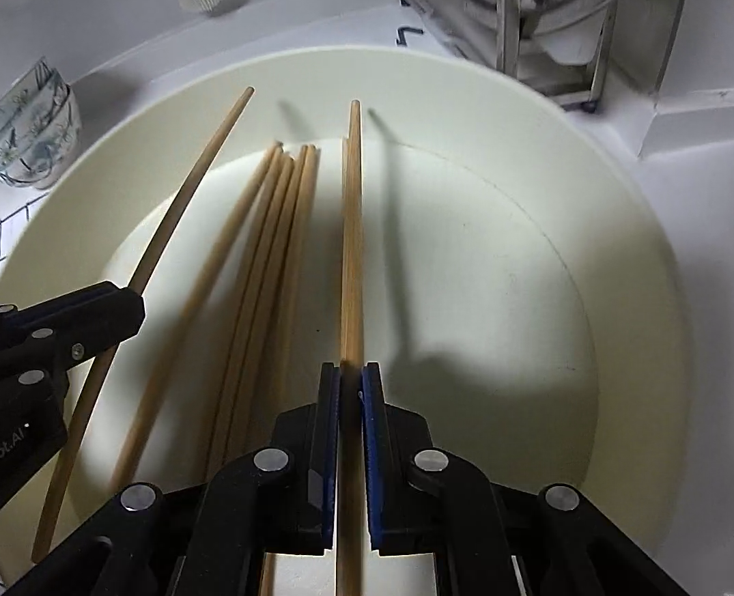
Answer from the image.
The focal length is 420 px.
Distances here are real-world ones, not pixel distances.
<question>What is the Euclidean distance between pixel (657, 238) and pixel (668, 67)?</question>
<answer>Close to 15.8 cm.</answer>
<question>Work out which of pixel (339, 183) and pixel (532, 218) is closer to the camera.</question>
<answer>Pixel (532, 218).</answer>
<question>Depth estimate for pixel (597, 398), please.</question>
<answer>I'd estimate 14.4 cm.</answer>
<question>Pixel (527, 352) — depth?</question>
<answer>15.9 cm.</answer>
